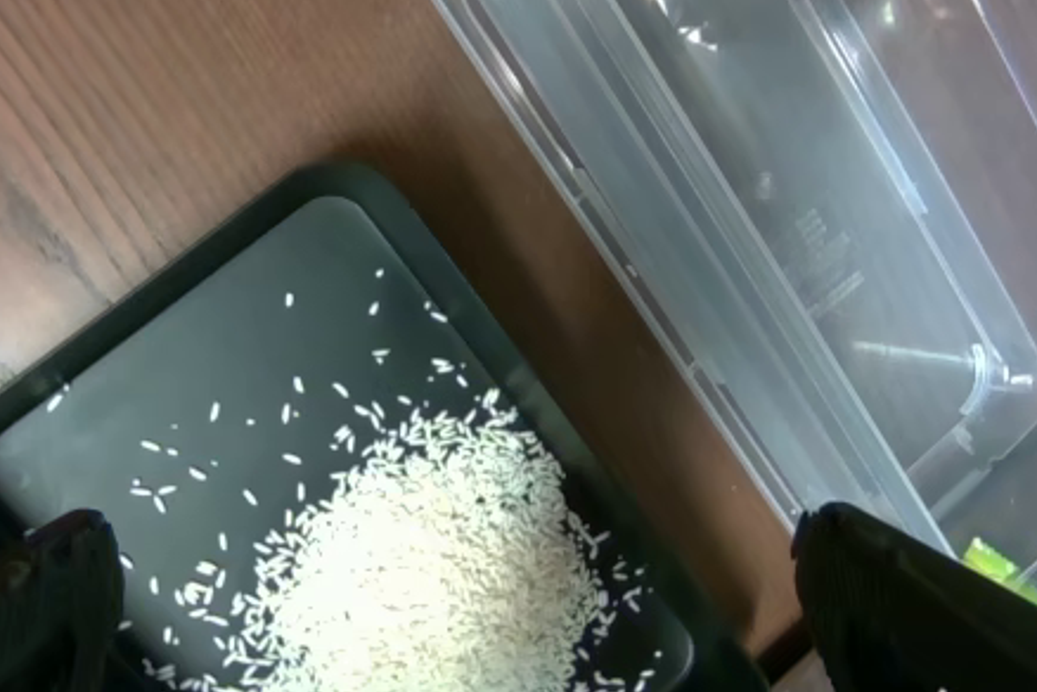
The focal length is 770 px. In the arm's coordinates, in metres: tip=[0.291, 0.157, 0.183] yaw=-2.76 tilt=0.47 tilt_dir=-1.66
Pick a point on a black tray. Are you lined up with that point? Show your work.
Black tray: at (39, 456)
Spot straight below the gripper: (329, 347)
Error right in the picture ≈ -0.101 m
Error up in the picture ≈ -0.037 m
Picture right, in the arm's axes = (cos(yaw), sin(yaw)) = (cos(-2.76), sin(-2.76)) = (-0.928, -0.372)
Picture up, in the arm's axes = (-sin(yaw), cos(yaw)) = (0.372, -0.928)
Move = error right × picture right + error up × picture up = -0.101 × (-0.928, -0.372) + (-0.037) × (0.372, -0.928) = (0.080, 0.072) m
Target = tip + move = (0.291, 0.157) + (0.080, 0.072) = (0.371, 0.229) m
Distance to move = √(0.080² + 0.072²) = 0.108 m
Lined up (within 0.02 m)? 0.108 ≥ 0.02, so no
